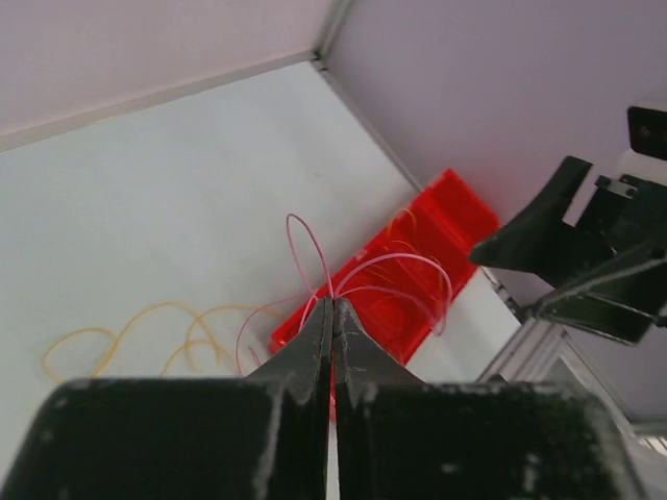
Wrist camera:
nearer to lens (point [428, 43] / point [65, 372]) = Point [65, 372].
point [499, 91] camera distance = 69.4 cm.
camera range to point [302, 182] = 73.3 cm.
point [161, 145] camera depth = 65.5 cm.
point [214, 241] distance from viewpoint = 62.6 cm.
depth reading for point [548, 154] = 68.5 cm.
